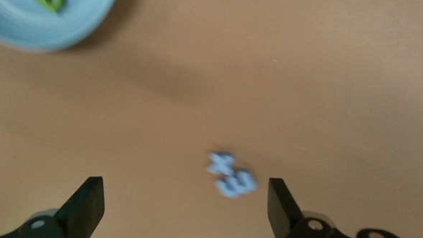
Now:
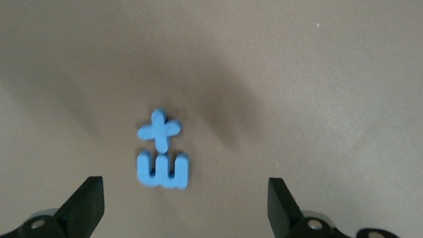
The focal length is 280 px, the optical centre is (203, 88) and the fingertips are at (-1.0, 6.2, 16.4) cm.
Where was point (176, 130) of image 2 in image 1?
[232, 160]
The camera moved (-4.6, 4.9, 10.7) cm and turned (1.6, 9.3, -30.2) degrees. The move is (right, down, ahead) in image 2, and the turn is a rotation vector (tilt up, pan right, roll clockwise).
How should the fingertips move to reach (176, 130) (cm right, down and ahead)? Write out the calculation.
Same point in image 1: (232, 160)
Lens distortion: small
Corrected for the turn = (232, 160) rotated by (-1.6, -9.3, 30.2) degrees = (146, 162)
Shift in y = 162 - 130 = 32 px
Pixels from centre = 162 - 88 = 74 px
Depth = (focal length * move down - pixels from centre * move ahead) / shift = (280 * 4.9 - 74 * 10.7) / 32 = (1372 - 791.8) / 32 = 580.2 / 32 = 18.1 cm
Right of the camera = (x - centre x) * depth / focal length = (176 - 203) * 18.1 / 280 = -1.7 cm
Down from the camera = (y - centre y) * depth / focal length = (130 - 88) * 18.1 / 280 = 2.7 cm
Offset = (right, down, depth) - fingertips = (-1.7, 2.7, 18.1) - (-1.0, 6.2, 16.4) = (-0.7, -3.5, 1.7) cm
Would the fingertips close on that exact spot? no
